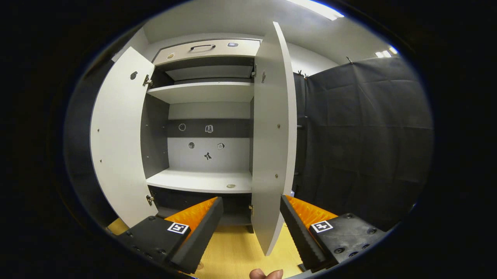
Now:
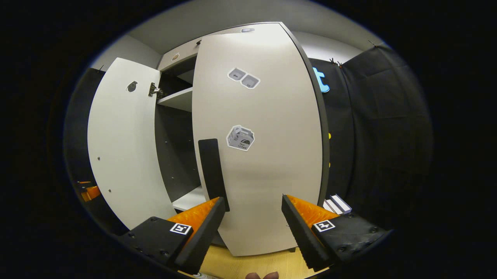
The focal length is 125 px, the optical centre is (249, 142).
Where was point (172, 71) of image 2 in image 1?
[164, 67]
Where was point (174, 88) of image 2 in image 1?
[159, 81]
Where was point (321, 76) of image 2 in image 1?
hidden
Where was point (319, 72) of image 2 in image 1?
hidden
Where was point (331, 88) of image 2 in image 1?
hidden
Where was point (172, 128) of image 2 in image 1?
[153, 115]
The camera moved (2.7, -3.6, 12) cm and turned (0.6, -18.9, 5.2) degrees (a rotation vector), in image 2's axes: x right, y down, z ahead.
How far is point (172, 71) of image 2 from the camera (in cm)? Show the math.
In image 1: (164, 67)
Lens distortion: too large to triangulate
Depth ≈ 36.7 cm
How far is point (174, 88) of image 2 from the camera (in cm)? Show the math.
In image 1: (159, 81)
Lens distortion: too large to triangulate
Depth ≈ 43.1 cm
